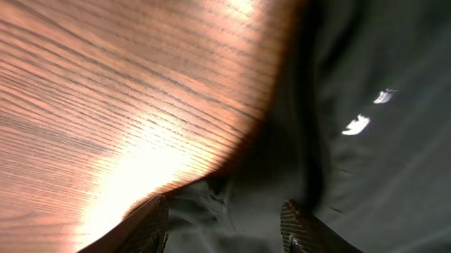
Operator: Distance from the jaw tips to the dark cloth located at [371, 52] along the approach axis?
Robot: ~7.4 cm
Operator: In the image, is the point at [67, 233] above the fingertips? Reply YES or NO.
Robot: NO
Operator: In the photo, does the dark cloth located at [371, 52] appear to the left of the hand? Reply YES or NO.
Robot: NO
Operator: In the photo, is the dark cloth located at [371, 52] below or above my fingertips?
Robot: above
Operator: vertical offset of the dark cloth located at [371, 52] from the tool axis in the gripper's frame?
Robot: up: 5.2 cm
